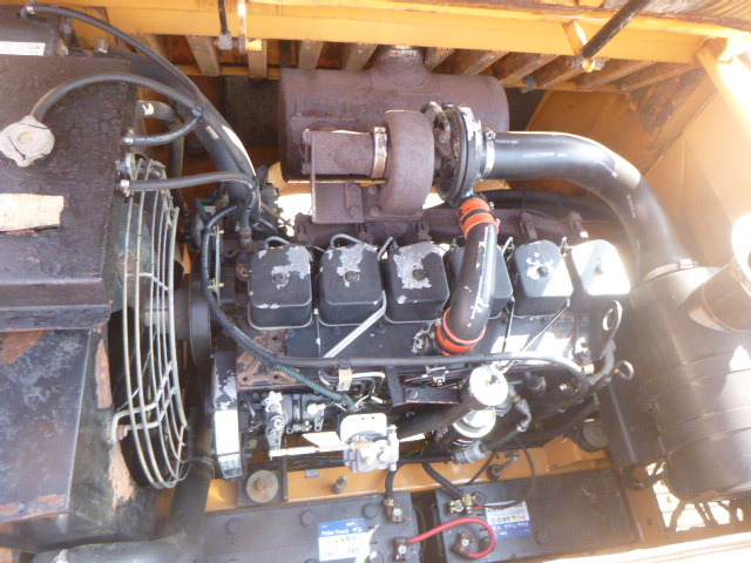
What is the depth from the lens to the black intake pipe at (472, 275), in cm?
94.5
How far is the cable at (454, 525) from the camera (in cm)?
116.5
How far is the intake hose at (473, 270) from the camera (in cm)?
94.5
